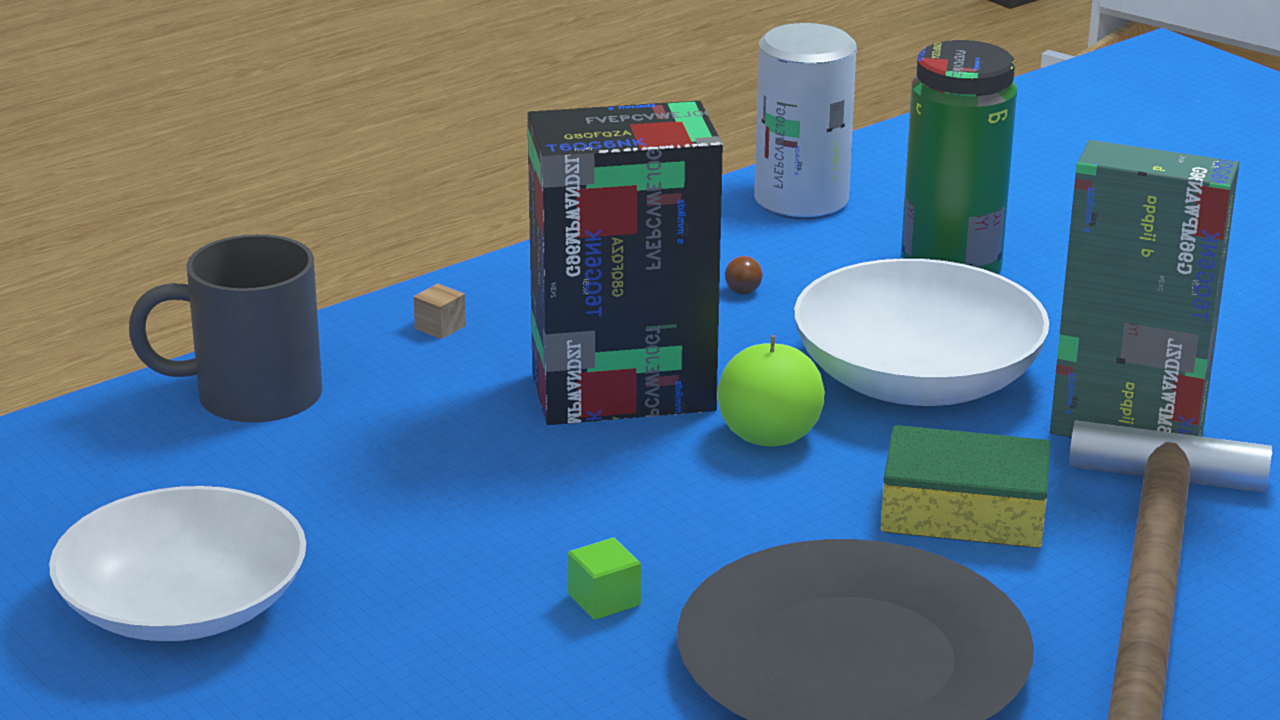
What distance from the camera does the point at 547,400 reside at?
1429mm

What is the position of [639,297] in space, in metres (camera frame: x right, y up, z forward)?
(0.000, 0.036, 1.407)

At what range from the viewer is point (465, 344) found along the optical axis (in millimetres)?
1526

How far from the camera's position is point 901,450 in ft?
4.407

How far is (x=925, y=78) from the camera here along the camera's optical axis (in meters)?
1.535

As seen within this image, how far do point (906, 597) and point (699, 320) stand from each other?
9.21 inches

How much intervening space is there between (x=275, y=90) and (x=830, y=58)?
198.1 centimetres

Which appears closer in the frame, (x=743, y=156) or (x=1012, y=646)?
(x=1012, y=646)

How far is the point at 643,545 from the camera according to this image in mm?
1326

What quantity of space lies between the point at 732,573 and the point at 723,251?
40.9 centimetres

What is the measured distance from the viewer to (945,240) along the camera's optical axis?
5.153 feet

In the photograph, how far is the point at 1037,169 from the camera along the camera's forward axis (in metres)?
1.761

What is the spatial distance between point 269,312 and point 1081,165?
46.9 centimetres

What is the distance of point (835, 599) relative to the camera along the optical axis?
4.182 ft

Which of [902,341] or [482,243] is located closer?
[902,341]

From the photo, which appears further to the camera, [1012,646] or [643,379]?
[643,379]

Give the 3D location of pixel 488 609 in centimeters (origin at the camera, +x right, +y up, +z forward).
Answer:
(-7.9, -13.0, 127.2)
